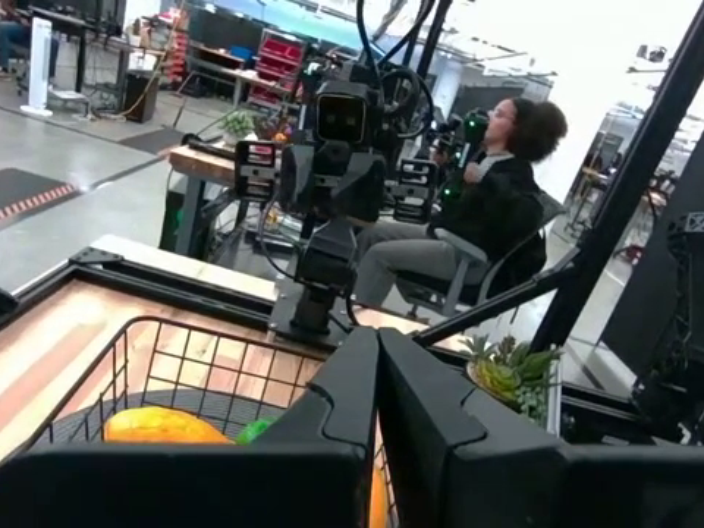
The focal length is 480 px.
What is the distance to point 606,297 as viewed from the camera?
3.877 metres

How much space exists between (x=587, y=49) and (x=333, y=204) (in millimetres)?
5084

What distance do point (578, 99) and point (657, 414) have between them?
4.625m

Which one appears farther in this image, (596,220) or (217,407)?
(596,220)

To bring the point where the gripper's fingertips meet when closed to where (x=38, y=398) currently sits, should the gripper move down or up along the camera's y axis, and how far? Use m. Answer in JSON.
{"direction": "down", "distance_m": 0.118}

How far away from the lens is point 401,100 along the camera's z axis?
501mm

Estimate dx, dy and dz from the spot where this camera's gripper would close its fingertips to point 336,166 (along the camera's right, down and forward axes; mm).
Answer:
(-22, -112, 339)

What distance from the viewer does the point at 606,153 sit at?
4.759m

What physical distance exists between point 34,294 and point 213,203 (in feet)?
5.293

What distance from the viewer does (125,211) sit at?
3146mm

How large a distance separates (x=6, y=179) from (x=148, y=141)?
1940mm

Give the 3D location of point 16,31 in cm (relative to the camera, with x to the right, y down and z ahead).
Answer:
(-360.7, -250.2, 498.8)

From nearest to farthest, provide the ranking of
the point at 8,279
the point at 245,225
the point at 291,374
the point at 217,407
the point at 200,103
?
the point at 217,407
the point at 291,374
the point at 8,279
the point at 245,225
the point at 200,103

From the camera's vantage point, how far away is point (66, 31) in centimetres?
480.2

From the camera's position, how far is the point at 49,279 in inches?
25.67

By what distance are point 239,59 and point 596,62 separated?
3591 mm

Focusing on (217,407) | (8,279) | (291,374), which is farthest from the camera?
(8,279)

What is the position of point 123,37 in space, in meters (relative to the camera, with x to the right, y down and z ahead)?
(-2.385, -2.369, 4.886)

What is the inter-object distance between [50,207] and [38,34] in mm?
2706

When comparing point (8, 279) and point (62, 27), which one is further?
point (62, 27)

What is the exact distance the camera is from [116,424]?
0.399m

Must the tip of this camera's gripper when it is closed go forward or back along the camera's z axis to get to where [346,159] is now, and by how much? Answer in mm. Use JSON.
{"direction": "forward", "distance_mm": 341}

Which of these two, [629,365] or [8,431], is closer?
[8,431]

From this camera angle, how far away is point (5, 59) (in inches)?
201.52

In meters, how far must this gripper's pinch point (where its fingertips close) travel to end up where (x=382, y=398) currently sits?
0.021

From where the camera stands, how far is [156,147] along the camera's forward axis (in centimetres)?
471.5

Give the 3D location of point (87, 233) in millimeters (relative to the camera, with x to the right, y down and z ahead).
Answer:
(-1545, -175, 2721)
